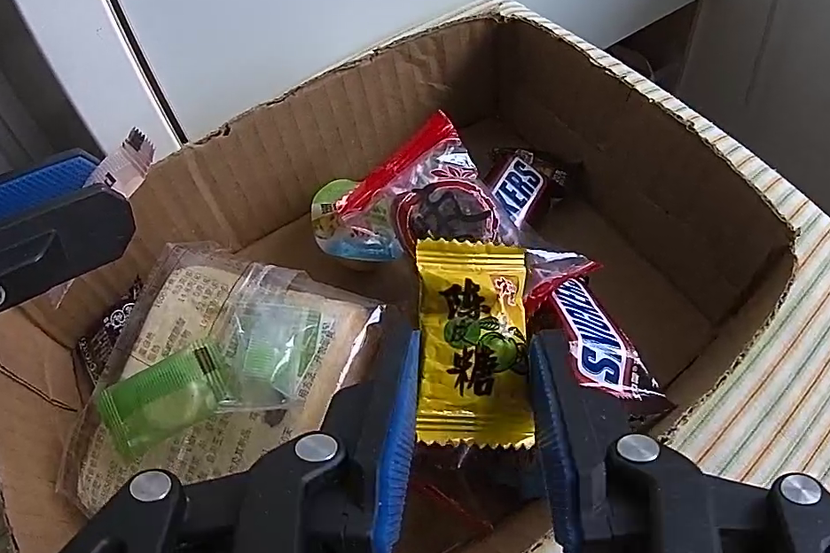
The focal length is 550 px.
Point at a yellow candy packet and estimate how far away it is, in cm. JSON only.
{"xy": [473, 396], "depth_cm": 11.4}
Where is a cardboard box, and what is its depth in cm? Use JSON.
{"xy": [695, 252], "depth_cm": 19.9}
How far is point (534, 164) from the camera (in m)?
0.235
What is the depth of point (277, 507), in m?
0.063
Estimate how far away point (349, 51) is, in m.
0.323
